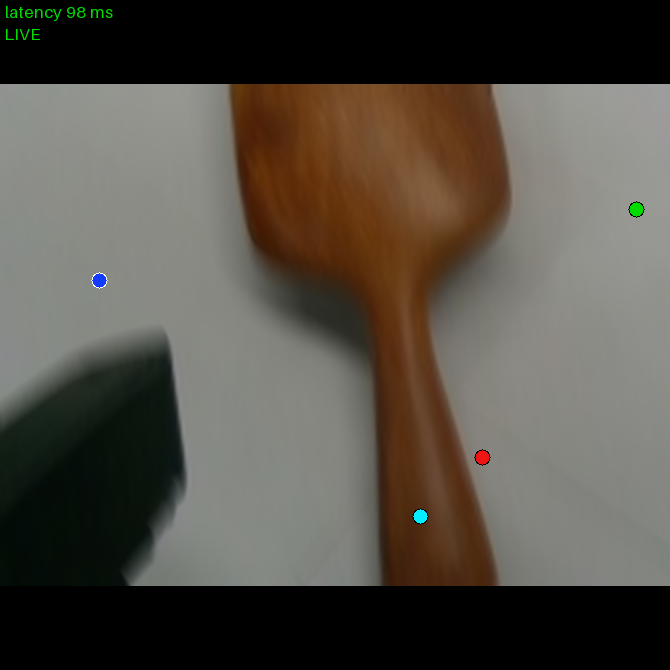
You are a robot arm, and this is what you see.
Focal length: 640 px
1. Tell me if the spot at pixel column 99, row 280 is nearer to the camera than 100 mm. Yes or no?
no
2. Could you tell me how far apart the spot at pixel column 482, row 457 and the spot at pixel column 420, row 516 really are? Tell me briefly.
Just about 34 mm.
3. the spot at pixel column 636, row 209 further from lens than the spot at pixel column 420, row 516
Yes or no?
yes
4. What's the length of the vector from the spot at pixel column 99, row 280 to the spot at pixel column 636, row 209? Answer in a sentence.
That's roughly 192 mm.
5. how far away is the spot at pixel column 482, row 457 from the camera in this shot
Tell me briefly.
Estimated at 188 mm.
